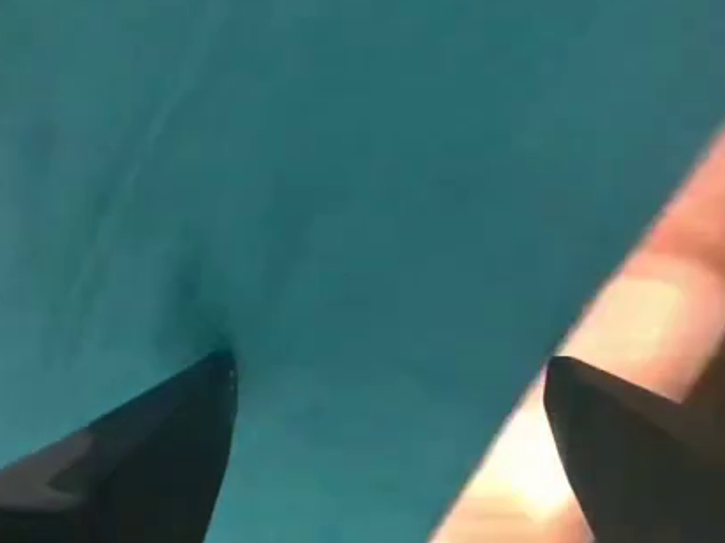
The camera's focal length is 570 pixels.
Question: What's the depth to the surface at 630,193? (in centimeters) Tell me briefly.
Answer: The surface at 630,193 is at a depth of 10.9 centimeters.

Question: If I drew a straight line from the surface at 117,401 to the surface at 632,177, how long would it be? (in centimeters) Use a full sentence.
Answer: The real-world distance between the surface at 117,401 and the surface at 632,177 is approximately 11.2 centimeters.

Question: Please compare the surface at 704,369 and the surface at 214,397 and say which is nearer to the camera. Use a full sentence.
Answer: Out of the surface at 704,369 and the surface at 214,397, closest to the camera is the surface at 214,397.

